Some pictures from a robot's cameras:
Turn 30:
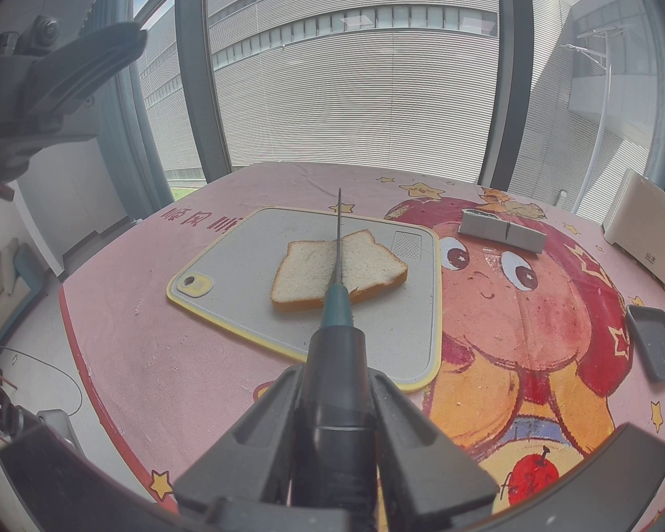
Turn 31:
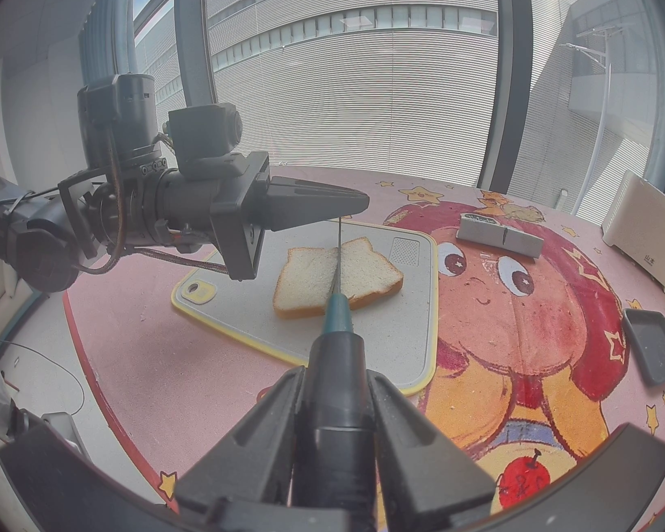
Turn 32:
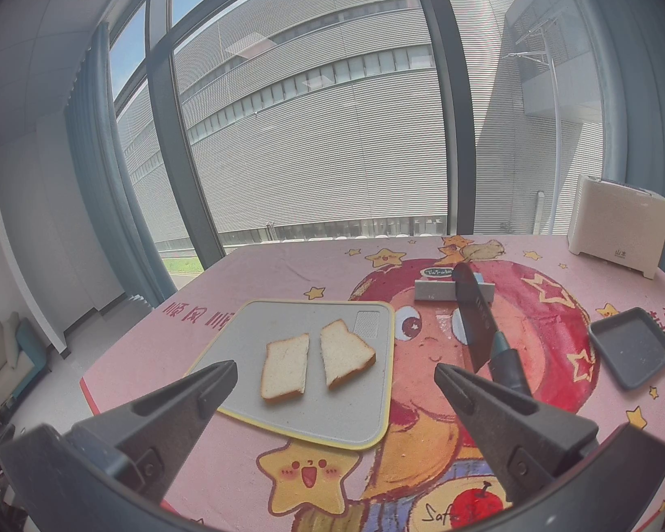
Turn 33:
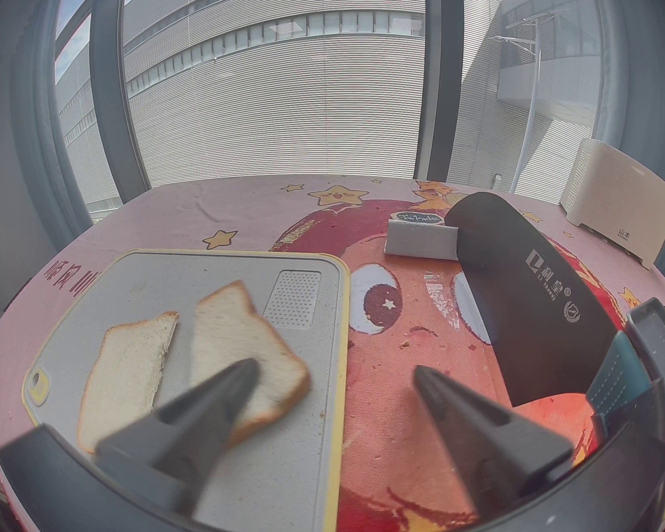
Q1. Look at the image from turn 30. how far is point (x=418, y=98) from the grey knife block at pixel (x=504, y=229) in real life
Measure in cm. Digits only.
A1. 72.1

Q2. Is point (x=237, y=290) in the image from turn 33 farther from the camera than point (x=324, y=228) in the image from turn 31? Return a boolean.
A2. false

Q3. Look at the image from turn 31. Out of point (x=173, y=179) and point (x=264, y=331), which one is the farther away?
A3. point (x=264, y=331)

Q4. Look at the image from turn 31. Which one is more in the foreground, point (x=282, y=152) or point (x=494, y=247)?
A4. point (x=494, y=247)

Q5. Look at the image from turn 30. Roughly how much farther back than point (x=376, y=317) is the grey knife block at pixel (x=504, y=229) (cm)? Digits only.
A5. 5.9

